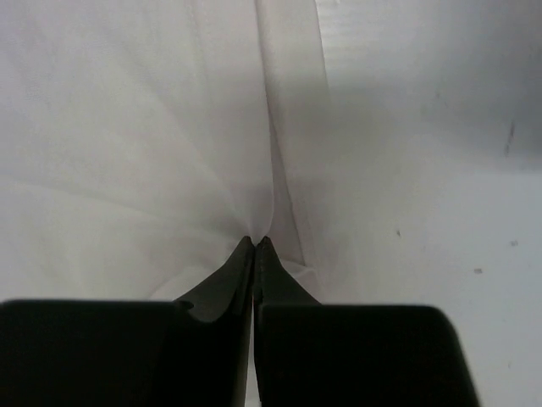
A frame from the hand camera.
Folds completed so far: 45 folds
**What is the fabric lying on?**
The fabric is lying on a pale surface with a few dark specks.

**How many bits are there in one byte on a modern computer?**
Eight bits

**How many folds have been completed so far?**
45 folds

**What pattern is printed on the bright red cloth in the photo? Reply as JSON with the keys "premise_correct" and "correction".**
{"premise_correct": false, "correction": "The cloth is not bright red; it is a plain whitish colour."}

**Need depth of the spot at pixel (100,234) from the camera. (Unit: inches) Answer in JSON.**
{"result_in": 6.3}

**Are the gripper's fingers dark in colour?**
Yes, they are black.

**What is the depth value of the spot at pixel (496,209) (inches)? Answer in JSON.**
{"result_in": 6.5}

